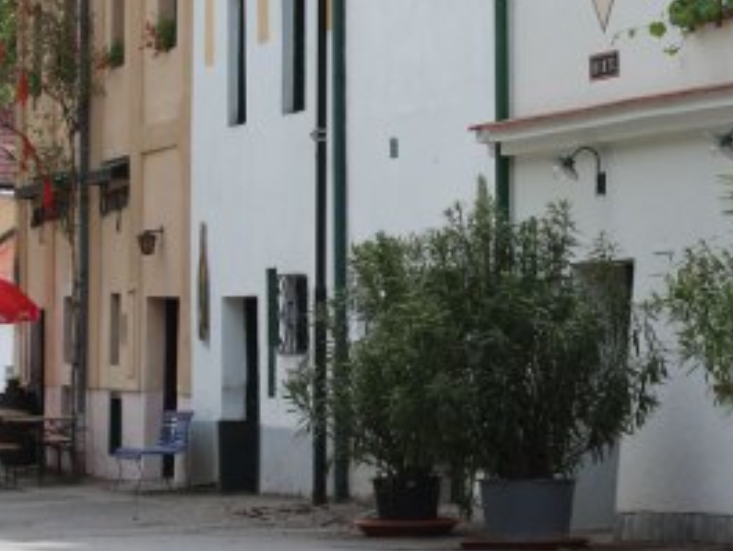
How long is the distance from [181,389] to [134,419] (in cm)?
231

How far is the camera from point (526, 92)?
2620cm

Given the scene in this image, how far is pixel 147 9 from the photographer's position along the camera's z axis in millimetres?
38982

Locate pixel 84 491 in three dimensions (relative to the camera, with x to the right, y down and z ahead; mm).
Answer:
(-3432, 2627, 37420)

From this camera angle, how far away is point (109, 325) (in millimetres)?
41292

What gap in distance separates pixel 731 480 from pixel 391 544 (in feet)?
9.46

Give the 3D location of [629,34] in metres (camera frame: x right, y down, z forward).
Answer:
(2.09, -1.91, 24.00)

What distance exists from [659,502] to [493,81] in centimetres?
508

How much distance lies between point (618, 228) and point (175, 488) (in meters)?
12.6

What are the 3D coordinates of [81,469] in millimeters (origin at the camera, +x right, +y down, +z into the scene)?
(-3865, 2628, 41712)

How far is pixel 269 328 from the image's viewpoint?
33824 mm

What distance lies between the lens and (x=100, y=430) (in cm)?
4104

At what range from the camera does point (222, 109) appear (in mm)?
35769

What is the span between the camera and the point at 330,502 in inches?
1187

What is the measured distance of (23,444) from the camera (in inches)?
1654

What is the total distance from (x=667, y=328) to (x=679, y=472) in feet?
4.00

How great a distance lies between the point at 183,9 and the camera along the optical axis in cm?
3738
